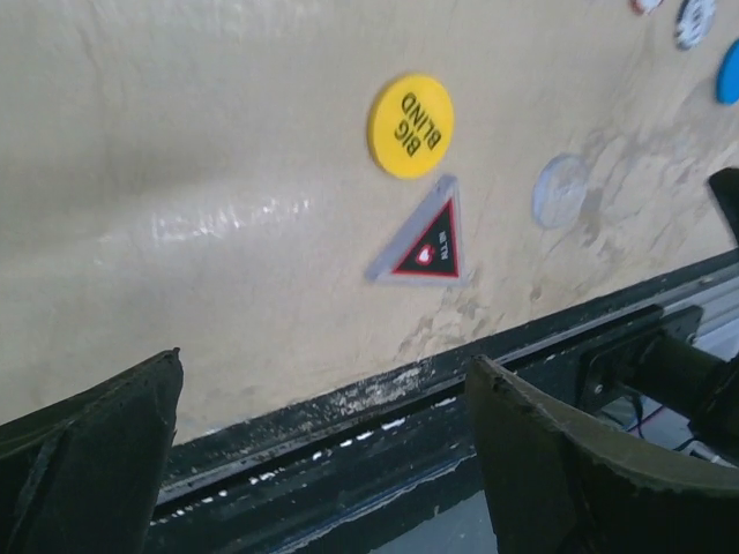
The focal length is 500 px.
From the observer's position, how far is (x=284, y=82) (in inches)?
8.11

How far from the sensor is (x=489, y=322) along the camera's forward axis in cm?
35.1

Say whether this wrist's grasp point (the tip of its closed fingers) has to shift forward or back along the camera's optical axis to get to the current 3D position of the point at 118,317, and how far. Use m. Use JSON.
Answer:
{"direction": "forward", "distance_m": 0.055}

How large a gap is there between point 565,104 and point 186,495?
0.32m

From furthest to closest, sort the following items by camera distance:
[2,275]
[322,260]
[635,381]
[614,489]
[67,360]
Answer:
[635,381] > [322,260] > [67,360] > [2,275] > [614,489]

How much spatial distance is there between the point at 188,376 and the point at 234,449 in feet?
0.19

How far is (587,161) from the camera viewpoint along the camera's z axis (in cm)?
34.4

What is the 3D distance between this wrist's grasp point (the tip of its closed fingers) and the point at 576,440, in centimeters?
8.0

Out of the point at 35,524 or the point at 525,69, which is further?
the point at 525,69

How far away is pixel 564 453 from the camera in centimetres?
8.3

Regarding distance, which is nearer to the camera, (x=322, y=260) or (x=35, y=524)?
(x=35, y=524)

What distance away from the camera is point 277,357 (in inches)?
10.14

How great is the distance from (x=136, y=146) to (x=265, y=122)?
0.05 meters

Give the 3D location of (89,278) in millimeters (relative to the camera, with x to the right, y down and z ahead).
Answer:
(-110, 1, 190)

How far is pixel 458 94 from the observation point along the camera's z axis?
260mm

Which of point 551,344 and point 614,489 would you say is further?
point 551,344

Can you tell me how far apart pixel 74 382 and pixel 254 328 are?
8.1cm

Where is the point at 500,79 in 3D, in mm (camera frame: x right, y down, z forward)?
(71, -107, 272)

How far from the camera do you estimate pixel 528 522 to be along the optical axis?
9.9cm

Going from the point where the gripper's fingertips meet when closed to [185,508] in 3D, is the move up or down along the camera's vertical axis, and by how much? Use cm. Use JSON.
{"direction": "down", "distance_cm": 9.7}

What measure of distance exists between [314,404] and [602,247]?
0.26 m

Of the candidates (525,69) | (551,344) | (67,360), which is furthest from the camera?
(551,344)

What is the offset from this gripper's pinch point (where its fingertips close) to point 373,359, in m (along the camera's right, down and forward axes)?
(0.016, 0.024, 0.151)

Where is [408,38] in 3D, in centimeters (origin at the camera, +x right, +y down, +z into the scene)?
(1.8, -11.1, 23.2)

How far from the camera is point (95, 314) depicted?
0.20 m

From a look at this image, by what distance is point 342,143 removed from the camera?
0.23 m

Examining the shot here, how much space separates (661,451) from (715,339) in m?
0.65
